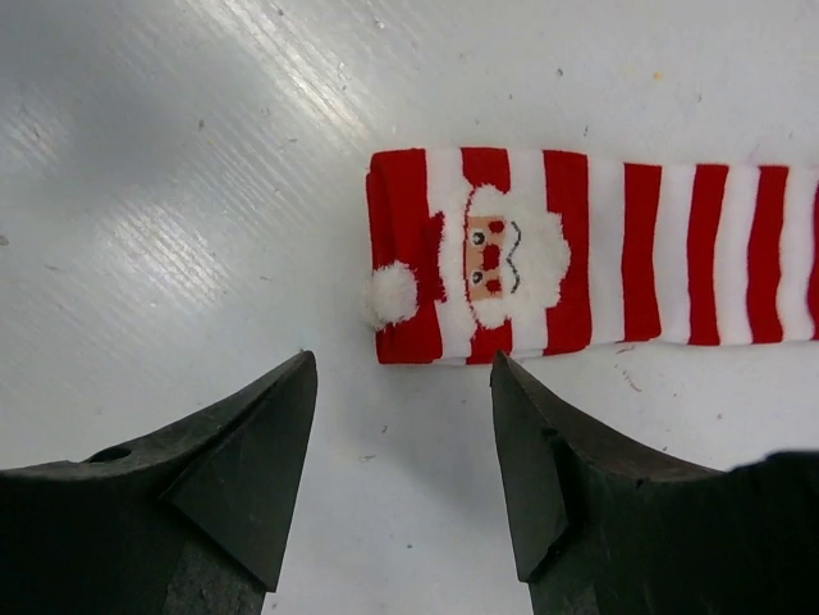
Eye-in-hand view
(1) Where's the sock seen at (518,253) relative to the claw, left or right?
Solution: Looks like right.
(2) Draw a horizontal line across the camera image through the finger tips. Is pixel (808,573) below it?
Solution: Yes.
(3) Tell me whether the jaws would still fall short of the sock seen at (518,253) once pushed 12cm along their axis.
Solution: No.
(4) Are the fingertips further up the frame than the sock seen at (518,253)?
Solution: No.
